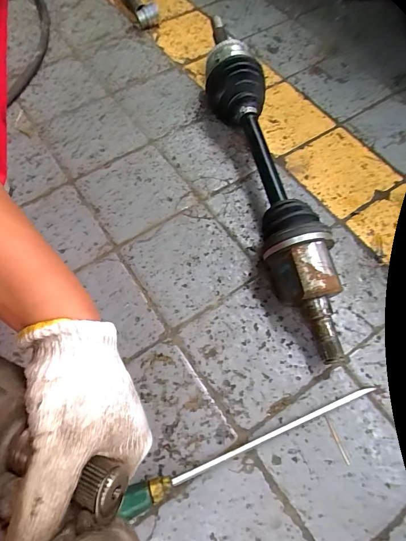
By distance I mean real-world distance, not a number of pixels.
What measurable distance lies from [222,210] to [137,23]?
0.517 m

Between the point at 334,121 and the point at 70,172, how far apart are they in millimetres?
469

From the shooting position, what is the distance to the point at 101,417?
0.674ft

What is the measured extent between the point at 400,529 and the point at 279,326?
0.242 meters

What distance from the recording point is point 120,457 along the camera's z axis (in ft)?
0.713

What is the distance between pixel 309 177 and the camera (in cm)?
56.5

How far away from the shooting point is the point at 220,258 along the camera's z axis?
498mm

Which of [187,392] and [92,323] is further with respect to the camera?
[187,392]

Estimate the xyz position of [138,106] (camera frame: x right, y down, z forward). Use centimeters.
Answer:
(-11.9, -30.2, 63.4)

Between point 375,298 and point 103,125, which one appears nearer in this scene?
point 375,298

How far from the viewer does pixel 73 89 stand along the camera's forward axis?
2.179ft

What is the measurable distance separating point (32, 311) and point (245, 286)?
0.314 metres

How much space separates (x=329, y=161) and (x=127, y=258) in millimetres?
370

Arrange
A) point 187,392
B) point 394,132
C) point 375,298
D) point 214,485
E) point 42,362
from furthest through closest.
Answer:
1. point 394,132
2. point 375,298
3. point 187,392
4. point 214,485
5. point 42,362

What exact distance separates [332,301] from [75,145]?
1.606 feet

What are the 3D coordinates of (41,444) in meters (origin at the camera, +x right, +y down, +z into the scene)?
(-0.090, 0.097, 0.192)

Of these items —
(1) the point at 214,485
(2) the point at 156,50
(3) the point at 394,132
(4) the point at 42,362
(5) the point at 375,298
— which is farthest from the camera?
(2) the point at 156,50

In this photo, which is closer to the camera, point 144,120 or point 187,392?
point 187,392

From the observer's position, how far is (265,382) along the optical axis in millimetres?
424

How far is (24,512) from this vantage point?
18.4 centimetres

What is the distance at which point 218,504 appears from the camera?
369 mm

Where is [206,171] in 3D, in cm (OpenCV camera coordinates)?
(0.6, -16.2, 56.7)

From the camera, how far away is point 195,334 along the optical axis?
451 mm
